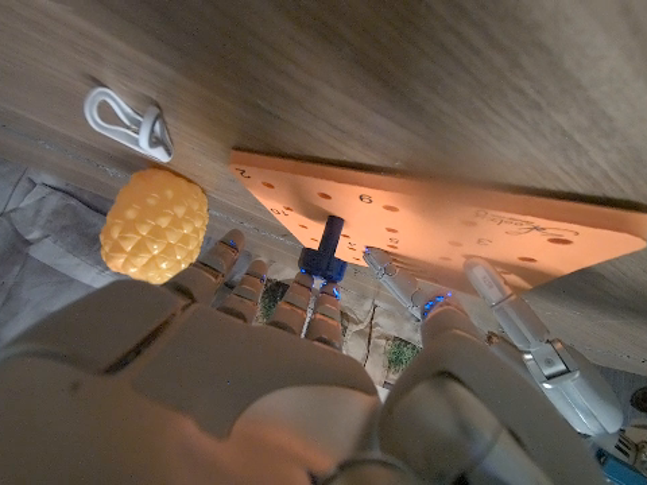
Prompt: Checking: how far is point (506, 236) from my camera right now? Answer in millimetres. Return JSON.
Response: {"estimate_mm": 158}

Prompt: closest to cam between point (16, 276) and point (616, 213)? Return JSON.
Response: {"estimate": "point (616, 213)"}

Prompt: Camera distance of point (367, 68)? Answer in millimetres. Return JSON.
Response: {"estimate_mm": 101}

Prompt: Find the depth of point (432, 166). Answer in millimetres. Return JSON.
Response: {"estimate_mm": 144}

